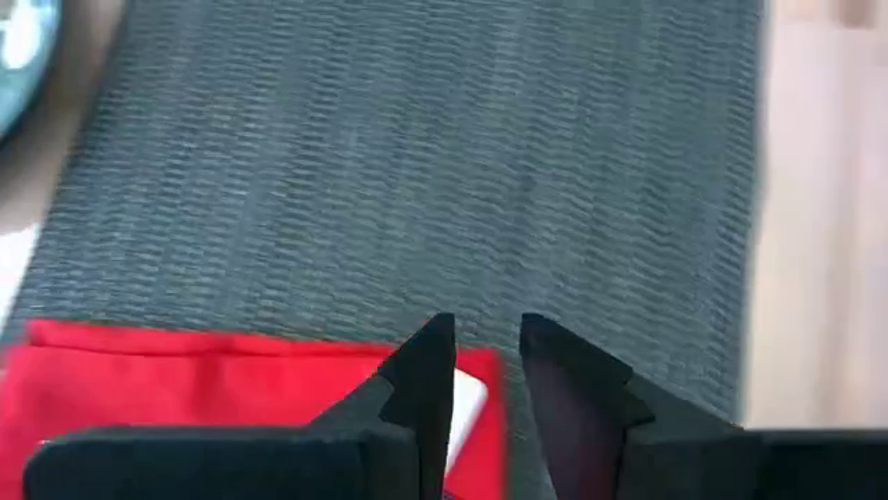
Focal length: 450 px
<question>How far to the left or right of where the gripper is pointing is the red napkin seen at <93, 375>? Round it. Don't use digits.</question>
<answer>Left by seventeen centimetres.</answer>
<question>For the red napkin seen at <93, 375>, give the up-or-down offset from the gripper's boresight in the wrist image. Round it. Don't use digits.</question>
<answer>Down by seven centimetres.</answer>
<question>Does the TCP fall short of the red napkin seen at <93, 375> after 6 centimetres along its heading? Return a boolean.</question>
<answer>True</answer>
